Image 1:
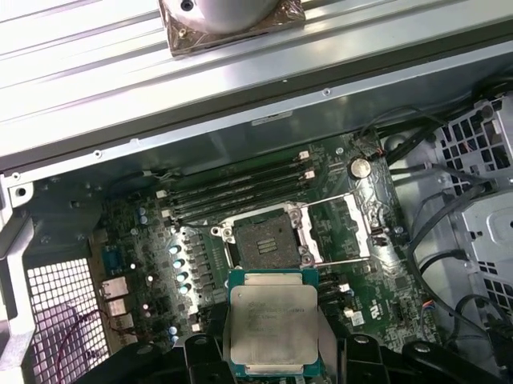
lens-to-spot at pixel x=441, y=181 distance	13 inches
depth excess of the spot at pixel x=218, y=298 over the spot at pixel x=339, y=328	8 inches
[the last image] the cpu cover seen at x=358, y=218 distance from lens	13 inches
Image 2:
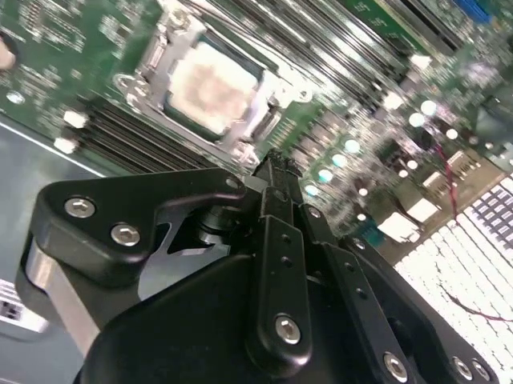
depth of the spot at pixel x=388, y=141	8 inches
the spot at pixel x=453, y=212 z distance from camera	8 inches
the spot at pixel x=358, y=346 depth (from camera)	3 inches
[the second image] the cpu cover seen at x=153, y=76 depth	7 inches
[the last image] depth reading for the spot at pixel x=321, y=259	4 inches
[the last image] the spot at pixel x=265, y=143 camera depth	8 inches
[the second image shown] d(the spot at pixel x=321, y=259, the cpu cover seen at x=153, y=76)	6 inches
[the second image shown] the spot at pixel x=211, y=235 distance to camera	4 inches
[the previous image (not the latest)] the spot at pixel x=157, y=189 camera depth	13 inches
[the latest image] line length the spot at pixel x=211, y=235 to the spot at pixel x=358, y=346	2 inches
